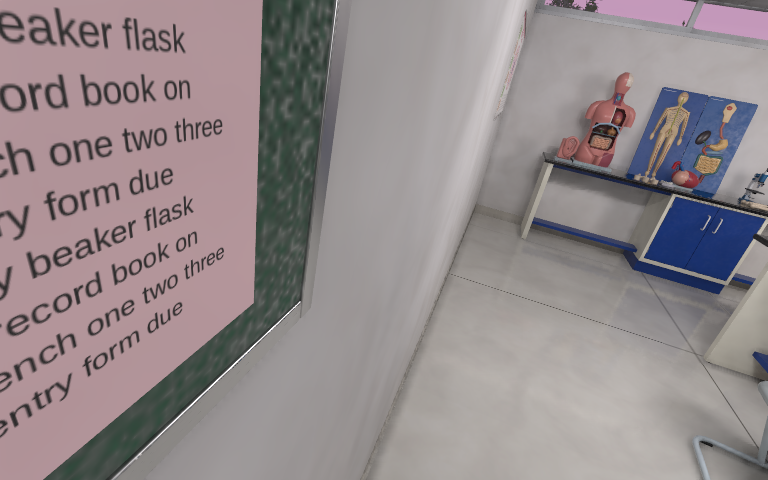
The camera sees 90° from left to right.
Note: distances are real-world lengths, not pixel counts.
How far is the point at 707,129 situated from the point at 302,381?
15.852ft

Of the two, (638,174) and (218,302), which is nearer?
(218,302)

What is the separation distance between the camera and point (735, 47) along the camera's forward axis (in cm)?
355.3

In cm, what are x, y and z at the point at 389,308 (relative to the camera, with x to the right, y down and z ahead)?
(1.2, 14.9, 84.1)

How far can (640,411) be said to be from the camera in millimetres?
2138

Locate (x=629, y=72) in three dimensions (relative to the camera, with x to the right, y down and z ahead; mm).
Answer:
(2454, -1674, 3867)

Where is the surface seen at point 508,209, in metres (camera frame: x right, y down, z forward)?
(1.513, -0.371, 4.702)

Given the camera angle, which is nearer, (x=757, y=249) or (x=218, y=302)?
(x=218, y=302)

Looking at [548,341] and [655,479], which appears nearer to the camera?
[655,479]

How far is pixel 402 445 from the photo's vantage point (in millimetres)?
1665

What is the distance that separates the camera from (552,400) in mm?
2086

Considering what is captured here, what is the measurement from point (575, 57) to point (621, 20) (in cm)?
48.4

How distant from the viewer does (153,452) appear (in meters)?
0.191

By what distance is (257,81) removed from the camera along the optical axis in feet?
0.606

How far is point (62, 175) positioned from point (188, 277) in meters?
0.075

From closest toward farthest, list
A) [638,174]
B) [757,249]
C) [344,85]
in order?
[344,85], [638,174], [757,249]

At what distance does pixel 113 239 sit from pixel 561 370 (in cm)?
260.7

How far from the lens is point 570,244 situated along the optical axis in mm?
4426

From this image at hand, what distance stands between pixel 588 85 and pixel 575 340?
2.784m

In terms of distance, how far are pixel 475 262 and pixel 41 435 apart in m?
3.496

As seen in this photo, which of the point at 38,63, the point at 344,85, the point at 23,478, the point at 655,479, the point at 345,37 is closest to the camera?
the point at 38,63

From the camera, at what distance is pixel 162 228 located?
157 mm

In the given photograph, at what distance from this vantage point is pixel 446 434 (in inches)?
69.25
